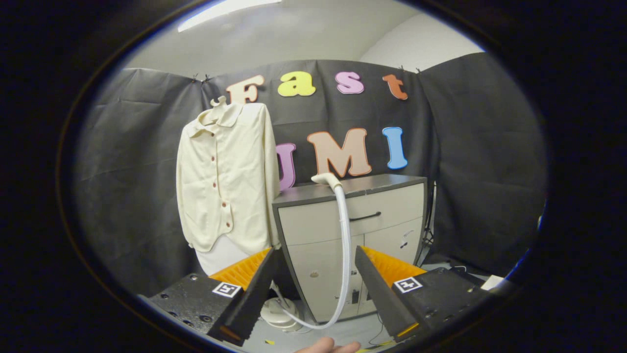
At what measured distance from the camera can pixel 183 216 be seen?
458mm

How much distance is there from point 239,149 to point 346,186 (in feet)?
1.282

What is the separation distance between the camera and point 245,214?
45.9cm

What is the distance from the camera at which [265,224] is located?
46.0cm

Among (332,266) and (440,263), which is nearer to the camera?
(332,266)

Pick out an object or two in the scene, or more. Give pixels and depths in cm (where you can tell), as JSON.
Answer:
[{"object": "steamer hose", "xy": [346, 236]}, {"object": "cabinet", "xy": [373, 215], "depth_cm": 46.6}, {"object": "shirt", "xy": [226, 177], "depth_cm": 46.5}]

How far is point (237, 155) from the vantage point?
469 mm

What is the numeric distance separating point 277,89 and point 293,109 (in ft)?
0.637

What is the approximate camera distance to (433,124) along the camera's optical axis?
3.015ft

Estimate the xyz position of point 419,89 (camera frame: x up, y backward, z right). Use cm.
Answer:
(86.7, -88.3, 83.0)

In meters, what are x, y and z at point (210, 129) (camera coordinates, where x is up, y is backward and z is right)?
(0.217, -0.447, -0.379)

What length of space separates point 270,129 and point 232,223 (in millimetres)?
384

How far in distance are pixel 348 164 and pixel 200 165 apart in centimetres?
73.7

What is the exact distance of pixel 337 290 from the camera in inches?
19.77

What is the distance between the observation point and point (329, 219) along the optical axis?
45.7 cm

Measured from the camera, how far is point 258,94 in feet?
2.603

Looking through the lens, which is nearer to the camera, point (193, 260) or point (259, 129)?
point (259, 129)
